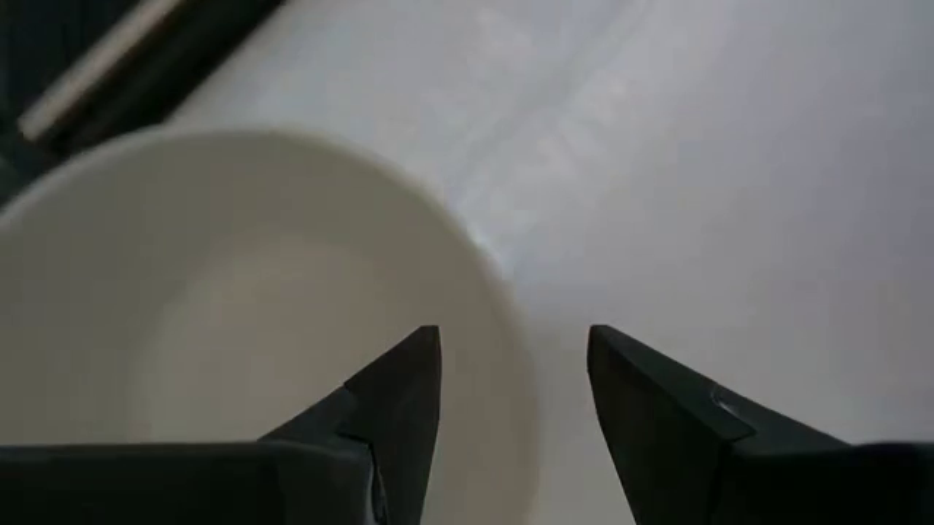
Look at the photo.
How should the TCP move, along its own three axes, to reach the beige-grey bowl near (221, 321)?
0.115 meters left, then 0.033 meters down, then 0.081 meters forward
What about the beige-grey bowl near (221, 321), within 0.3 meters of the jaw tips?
yep
